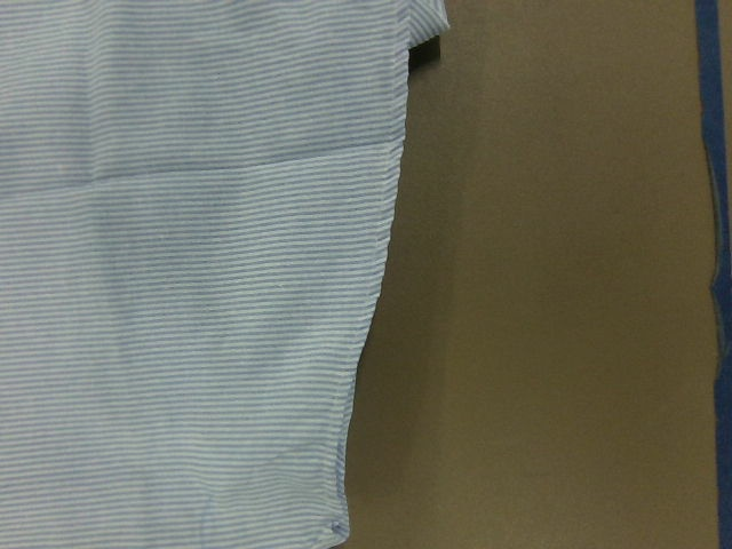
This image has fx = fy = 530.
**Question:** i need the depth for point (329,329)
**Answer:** Looks like 21.0 cm.

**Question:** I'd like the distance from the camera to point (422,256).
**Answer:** Roughly 22.3 cm from the viewpoint.

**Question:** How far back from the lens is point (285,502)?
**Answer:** Maybe 20.5 cm.

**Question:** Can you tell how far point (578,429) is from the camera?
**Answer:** 22.1 cm from the camera.

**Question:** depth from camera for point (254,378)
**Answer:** 21.1 cm or so.

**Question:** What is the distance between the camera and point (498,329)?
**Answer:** Approximately 22.2 cm.

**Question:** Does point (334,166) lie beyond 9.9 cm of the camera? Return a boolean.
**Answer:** true

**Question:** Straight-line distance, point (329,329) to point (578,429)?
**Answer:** Estimated: 11.2 cm.

